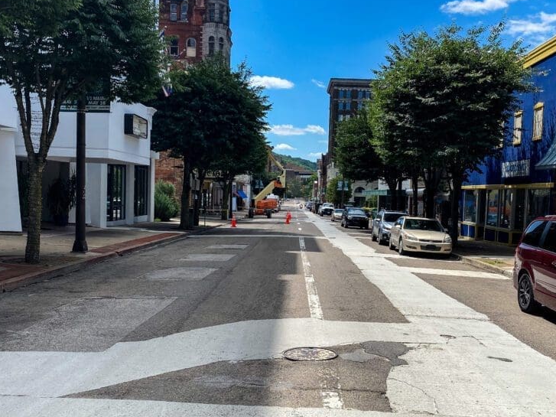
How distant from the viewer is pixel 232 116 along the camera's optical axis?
96.7 feet

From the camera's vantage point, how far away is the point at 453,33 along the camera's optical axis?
2345 centimetres

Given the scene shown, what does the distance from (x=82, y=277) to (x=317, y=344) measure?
25.6 ft

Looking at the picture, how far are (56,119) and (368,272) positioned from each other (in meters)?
8.35

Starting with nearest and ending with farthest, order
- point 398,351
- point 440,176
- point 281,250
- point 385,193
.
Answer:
1. point 398,351
2. point 281,250
3. point 440,176
4. point 385,193

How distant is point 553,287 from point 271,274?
21.7 ft

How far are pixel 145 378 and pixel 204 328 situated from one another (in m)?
2.23

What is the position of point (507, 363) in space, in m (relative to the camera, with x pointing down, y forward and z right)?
(1.76, 6.68, 2.60)

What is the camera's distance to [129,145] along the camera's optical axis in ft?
95.7

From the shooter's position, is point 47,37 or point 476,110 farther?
point 476,110

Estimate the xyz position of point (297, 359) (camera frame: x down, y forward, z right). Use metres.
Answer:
(1.63, 6.49, 0.21)

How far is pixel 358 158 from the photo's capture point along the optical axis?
42.0 meters

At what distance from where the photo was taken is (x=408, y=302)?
10652mm

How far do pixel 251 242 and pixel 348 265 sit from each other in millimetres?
8363

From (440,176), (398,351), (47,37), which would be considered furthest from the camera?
(440,176)

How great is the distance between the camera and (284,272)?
47.0 ft

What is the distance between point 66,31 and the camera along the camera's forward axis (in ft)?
44.6

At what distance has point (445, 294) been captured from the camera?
12001 millimetres

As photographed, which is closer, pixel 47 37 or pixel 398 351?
pixel 398 351

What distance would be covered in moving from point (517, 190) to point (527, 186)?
1409 millimetres

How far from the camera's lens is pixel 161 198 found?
4058 centimetres

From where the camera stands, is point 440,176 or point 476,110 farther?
point 440,176

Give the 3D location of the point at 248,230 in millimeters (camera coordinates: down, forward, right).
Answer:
(1249, 34019, -1599)
